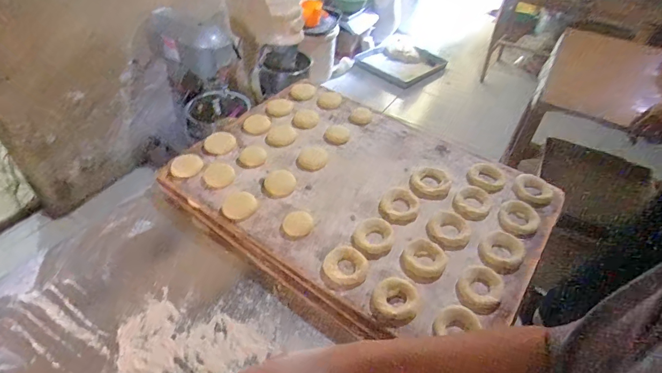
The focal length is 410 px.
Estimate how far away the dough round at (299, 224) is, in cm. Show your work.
Edge pixels: (281, 225), (314, 225)
True size ≈ 5.3 cm
Apparent size = 314 − 281 = 33 px
Distance from the camera = focal length × true size ÷ apparent size = 410 × 5.3 ÷ 33 = 65.8 cm
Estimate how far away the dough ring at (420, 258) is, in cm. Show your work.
Edge pixels: (404, 248), (441, 276)
True size ≈ 6.8 cm
Apparent size = √((441 − 404)² + (276 − 248)²) = 46 px
Distance from the camera = focal length × true size ÷ apparent size = 410 × 6.8 ÷ 46 = 60.6 cm
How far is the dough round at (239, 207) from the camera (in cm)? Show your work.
Edge pixels: (221, 206), (258, 206)
True size ≈ 6.1 cm
Apparent size = 258 − 221 = 37 px
Distance from the camera = focal length × true size ÷ apparent size = 410 × 6.1 ÷ 37 = 67.6 cm
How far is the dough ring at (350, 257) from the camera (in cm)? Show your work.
Edge pixels: (321, 267), (368, 267)
True size ≈ 6.9 cm
Apparent size = 368 − 321 = 47 px
Distance from the camera = focal length × true size ÷ apparent size = 410 × 6.9 ÷ 47 = 60.2 cm
